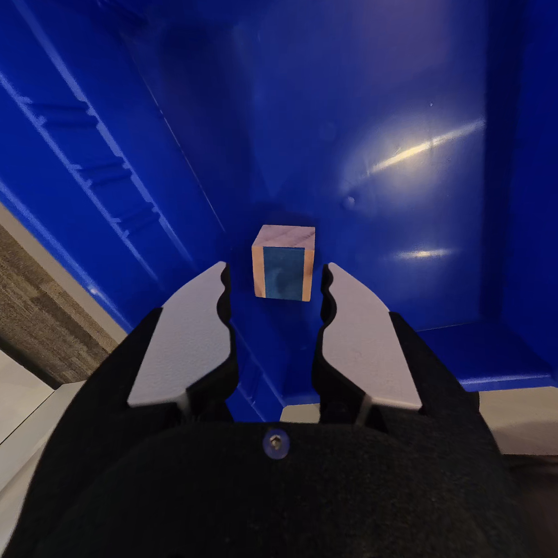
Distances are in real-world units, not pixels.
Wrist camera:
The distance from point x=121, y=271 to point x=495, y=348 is 10 in.
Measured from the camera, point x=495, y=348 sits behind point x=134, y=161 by 2 in.
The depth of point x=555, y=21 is 4 in.
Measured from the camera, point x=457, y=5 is 4 in away.
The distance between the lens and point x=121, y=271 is 4 in.
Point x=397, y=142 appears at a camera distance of 5 in.
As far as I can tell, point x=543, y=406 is 9 in from the camera.
